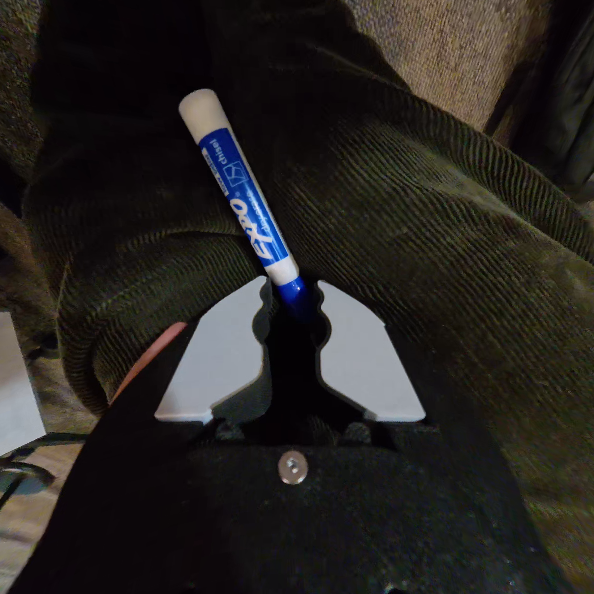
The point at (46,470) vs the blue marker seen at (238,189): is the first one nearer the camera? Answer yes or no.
no
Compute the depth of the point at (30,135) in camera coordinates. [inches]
20.6 in
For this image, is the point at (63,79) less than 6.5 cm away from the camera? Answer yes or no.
no
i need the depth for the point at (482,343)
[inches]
3.9 in
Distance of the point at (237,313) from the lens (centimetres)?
9.9 cm
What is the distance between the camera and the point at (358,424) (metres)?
0.061 m
